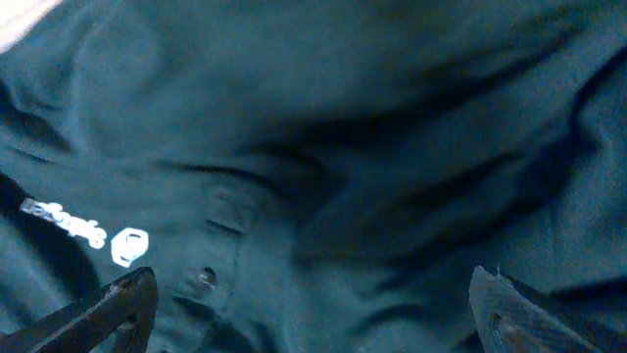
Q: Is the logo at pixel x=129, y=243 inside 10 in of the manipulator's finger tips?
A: yes
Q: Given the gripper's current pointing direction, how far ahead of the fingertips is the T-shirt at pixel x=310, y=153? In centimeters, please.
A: about 8.6 cm
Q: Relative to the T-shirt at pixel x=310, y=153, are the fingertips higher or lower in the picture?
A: lower
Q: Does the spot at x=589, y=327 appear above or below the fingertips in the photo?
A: below
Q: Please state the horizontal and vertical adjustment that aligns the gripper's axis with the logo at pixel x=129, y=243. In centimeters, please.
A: left 10.6 cm, then down 4.2 cm
